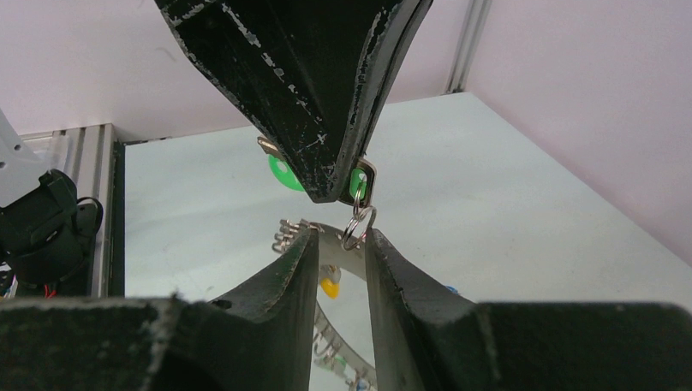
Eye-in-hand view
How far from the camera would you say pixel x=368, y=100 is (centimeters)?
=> Depth: 10.6 centimeters.
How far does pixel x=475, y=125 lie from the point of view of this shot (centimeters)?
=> It's 73.2 centimeters away.
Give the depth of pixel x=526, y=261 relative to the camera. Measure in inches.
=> Around 19.5 inches.
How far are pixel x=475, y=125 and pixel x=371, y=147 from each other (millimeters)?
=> My estimate is 234 millimeters.
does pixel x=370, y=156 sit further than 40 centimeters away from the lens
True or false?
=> true
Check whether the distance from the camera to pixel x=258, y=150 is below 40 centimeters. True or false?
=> false
